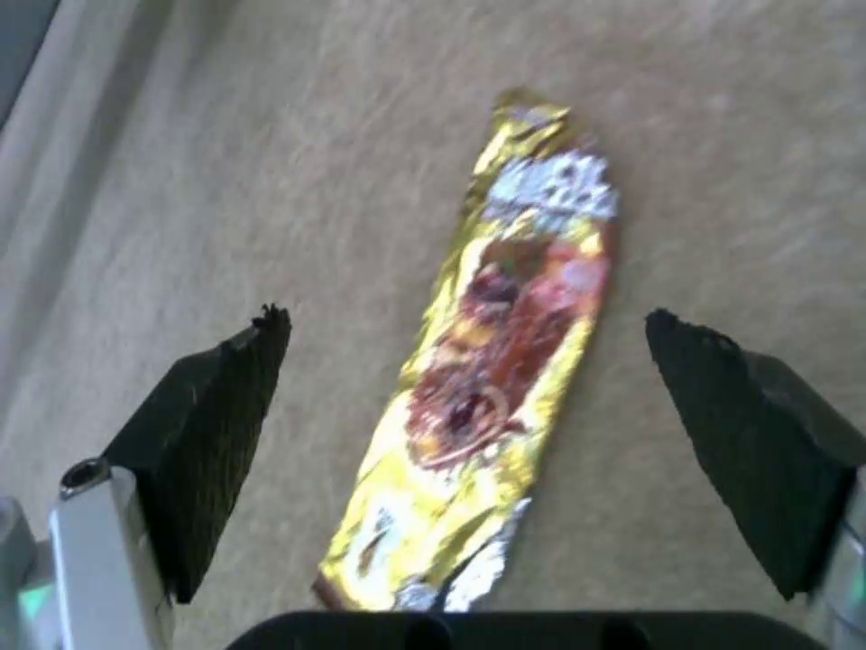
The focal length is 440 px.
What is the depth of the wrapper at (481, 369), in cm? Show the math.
Real span ≈ 7.0 cm
Opposite edges: (417, 345), (562, 400)
Span in pixels = √((562 − 417)² + (400 − 345)²) = 155 px
Distance from the camera = focal length × real span ÷ span in pixels = 440 × 7.0 ÷ 155 = 19.9 cm
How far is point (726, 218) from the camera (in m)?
0.176
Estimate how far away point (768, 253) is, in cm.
16.7
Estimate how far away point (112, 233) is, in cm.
41.4
